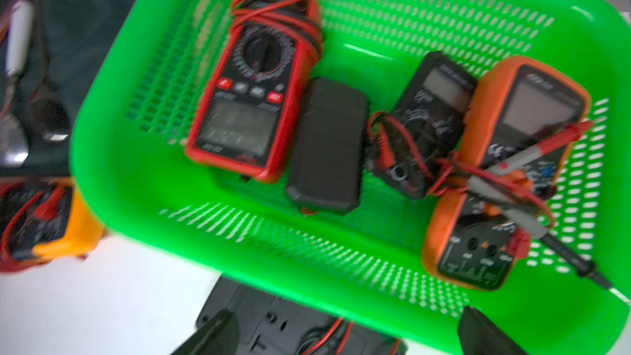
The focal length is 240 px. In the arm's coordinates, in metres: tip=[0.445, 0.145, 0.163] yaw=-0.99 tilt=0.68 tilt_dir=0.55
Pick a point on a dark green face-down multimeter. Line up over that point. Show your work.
Dark green face-down multimeter: pixel (298, 340)
Going straight down, the gripper lands at: (345, 291)
Offset right in the picture ≈ -0.038 m
Offset up in the picture ≈ -0.048 m
Picture right, in the arm's axes = (cos(yaw), sin(yaw)) = (cos(-0.99), sin(-0.99)) = (0.549, -0.836)
Picture up, in the arm's axes = (-sin(yaw), cos(yaw)) = (0.836, 0.549)
Move = offset right × picture right + offset up × picture up = -0.038 × (0.549, -0.836) + (-0.048) × (0.836, 0.549) = (-0.061, 0.005) m
Target = tip + move = (0.445, 0.145) + (-0.061, 0.005) = (0.384, 0.150) m
Length of the move = √((-0.061)² + 0.005²) = 0.061 m
Lined up already (within 0.02 m)? 0.061 ≥ 0.02, so no
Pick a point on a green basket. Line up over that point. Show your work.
Green basket: pixel (123, 201)
Going straight down, the gripper lands at: (345, 291)
Offset right in the picture ≈ -0.146 m
Offset up in the picture ≈ 0.051 m
Picture right, in the arm's axes = (cos(yaw), sin(yaw)) = (cos(-0.99), sin(-0.99)) = (0.549, -0.836)
Picture up, in the arm's axes = (-sin(yaw), cos(yaw)) = (0.836, 0.549)
Move = offset right × picture right + offset up × picture up = -0.146 × (0.549, -0.836) + 0.051 × (0.836, 0.549) = (-0.038, 0.150) m
Target = tip + move = (0.445, 0.145) + (-0.038, 0.150) = (0.407, 0.295) m
Length of the move = √((-0.038)² + 0.150²) = 0.155 m
Lined up already (within 0.02 m)? 0.155 ≥ 0.02, so no
